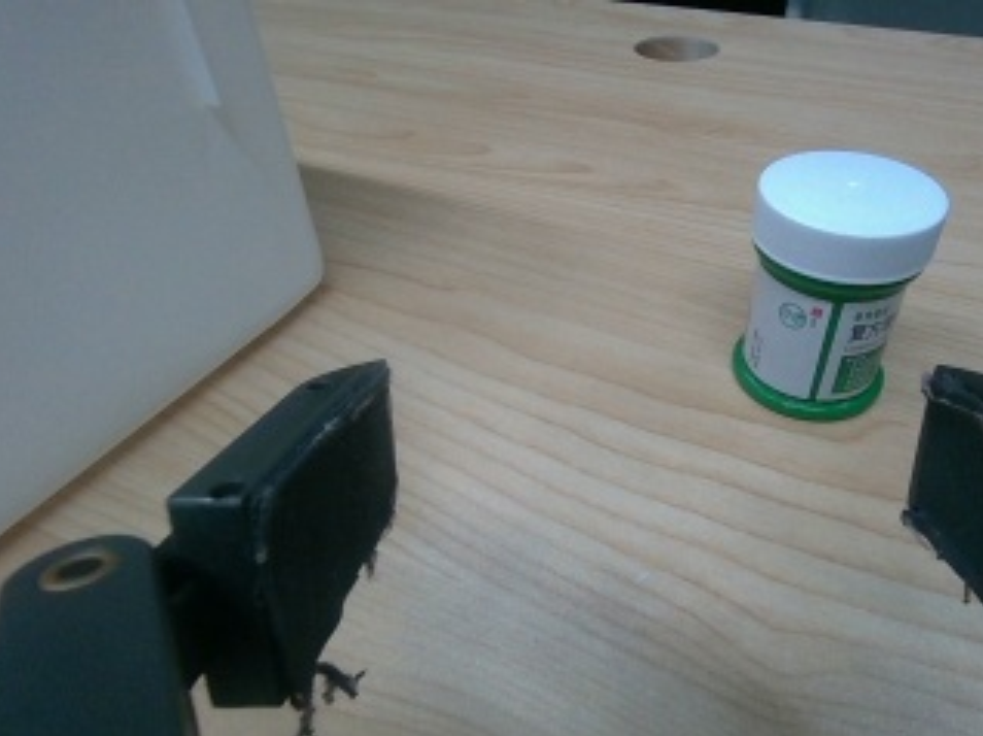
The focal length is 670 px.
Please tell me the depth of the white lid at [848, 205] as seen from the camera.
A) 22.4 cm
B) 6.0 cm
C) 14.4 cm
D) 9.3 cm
C
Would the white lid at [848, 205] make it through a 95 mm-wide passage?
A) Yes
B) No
A
